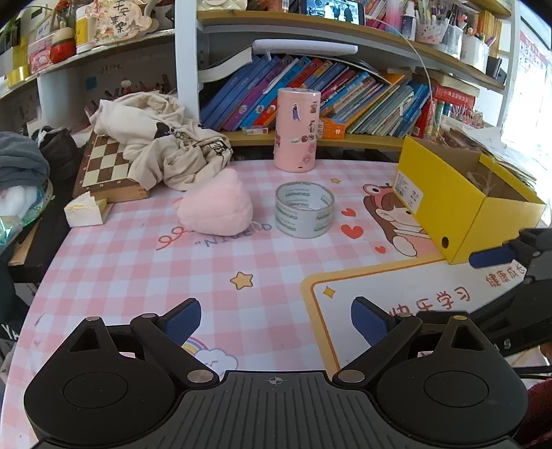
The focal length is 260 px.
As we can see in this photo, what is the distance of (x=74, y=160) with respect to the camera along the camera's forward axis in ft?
1.219

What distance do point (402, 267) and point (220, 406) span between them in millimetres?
317

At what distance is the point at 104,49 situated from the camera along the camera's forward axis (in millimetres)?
356

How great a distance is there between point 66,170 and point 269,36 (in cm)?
59.3

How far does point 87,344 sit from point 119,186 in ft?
1.234

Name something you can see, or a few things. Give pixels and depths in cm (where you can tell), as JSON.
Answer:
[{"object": "pale pink plush toy", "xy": [216, 204], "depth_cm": 30.2}, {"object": "pink-and-white checked desk mat", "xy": [145, 263], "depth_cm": 29.8}, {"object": "clear tape roll", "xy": [304, 209]}, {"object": "pink canister", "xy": [297, 130], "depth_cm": 45.0}, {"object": "brown-and-cream chessboard", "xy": [105, 162], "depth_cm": 38.1}, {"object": "yellow box", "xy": [459, 207], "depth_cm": 29.2}]

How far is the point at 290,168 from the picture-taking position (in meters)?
0.500

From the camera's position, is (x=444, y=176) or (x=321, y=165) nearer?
(x=444, y=176)

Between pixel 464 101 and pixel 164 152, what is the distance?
2.950ft

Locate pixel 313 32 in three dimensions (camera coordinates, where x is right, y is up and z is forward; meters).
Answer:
(0.088, 0.503, 0.478)

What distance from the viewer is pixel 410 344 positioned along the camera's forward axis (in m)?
0.076

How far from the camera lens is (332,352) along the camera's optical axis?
22.3cm

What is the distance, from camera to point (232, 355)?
0.713 feet

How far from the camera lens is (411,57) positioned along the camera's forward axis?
0.527 m

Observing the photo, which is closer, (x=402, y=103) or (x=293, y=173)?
(x=293, y=173)

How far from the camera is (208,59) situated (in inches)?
23.83

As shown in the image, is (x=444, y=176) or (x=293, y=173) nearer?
(x=444, y=176)

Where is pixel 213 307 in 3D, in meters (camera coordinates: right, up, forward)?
(-0.067, -0.072, 0.257)
